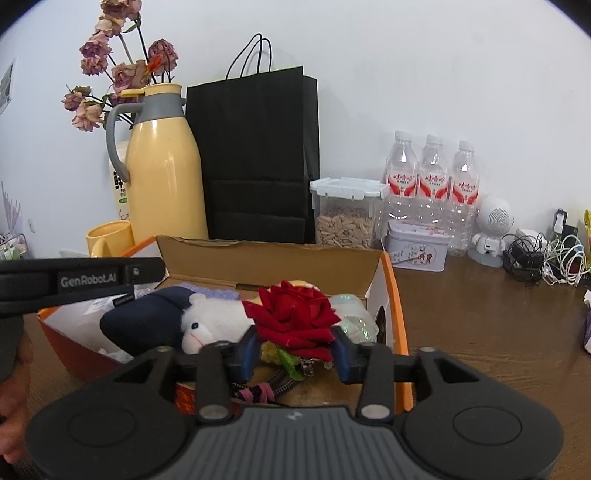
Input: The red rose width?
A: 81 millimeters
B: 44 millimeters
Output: B
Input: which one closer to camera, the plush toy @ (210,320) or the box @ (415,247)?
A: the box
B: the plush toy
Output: B
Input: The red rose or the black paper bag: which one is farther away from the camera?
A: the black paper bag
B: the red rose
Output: A
